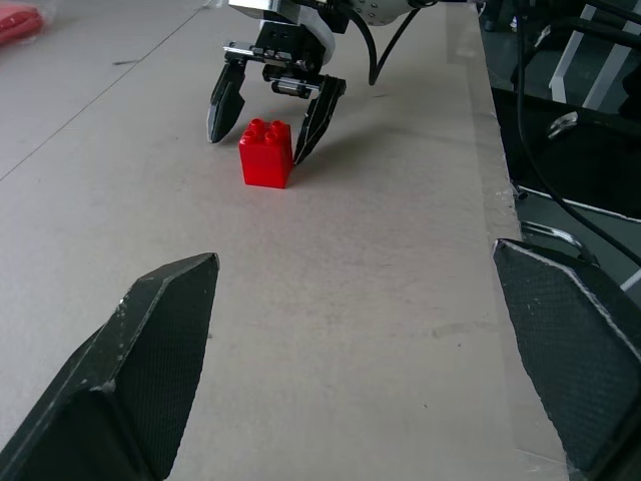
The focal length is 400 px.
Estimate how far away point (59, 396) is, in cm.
5.5
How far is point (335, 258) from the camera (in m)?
0.256
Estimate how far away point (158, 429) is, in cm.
6.7
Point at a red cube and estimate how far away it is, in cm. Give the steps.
Pixel: (264, 152)
Edges: (265, 122), (265, 186)
Size in pixels = 186 - 122 = 64 px
True size ≈ 4.7 cm
Depth = focal length · true size / size in pixels = 400 · 4.7 / 64 = 29.4 cm
